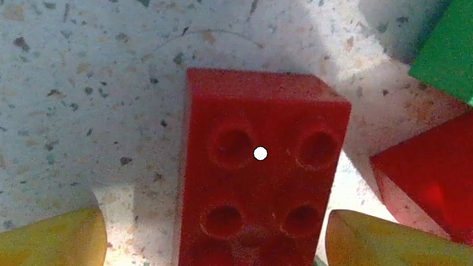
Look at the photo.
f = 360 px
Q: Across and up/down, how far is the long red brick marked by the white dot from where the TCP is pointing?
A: 0.9 centimeters right and 3.0 centimeters up
